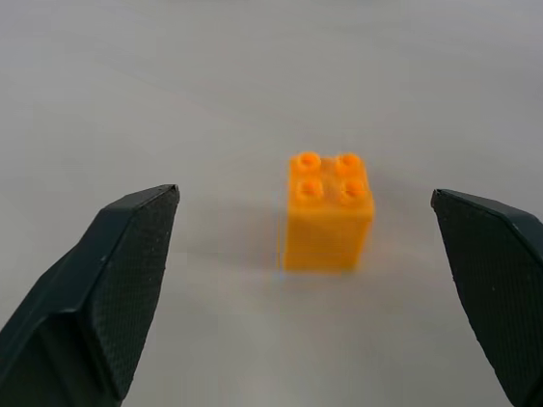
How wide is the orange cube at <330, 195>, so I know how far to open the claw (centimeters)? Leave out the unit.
3.1
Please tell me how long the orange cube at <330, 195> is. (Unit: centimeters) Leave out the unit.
4.8
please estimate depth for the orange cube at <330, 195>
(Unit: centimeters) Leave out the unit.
14.7
